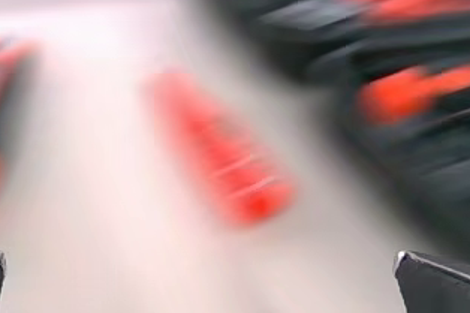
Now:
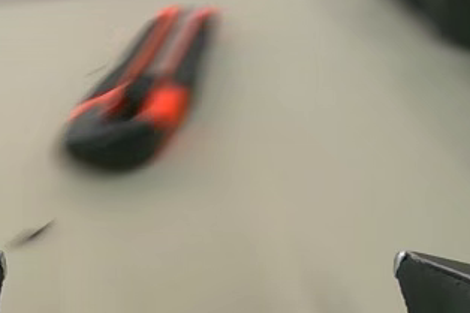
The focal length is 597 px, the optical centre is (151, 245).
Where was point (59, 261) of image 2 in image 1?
out of view
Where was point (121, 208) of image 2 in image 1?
out of view
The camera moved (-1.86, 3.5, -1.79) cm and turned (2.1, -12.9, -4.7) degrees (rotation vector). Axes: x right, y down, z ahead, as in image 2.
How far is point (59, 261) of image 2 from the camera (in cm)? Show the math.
Same point in image 1: out of view, so can't triangulate
Depth by eye ~ 17.7 cm
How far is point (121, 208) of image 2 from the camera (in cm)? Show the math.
Same point in image 1: out of view, so can't triangulate
Depth by eye ~ 19.5 cm
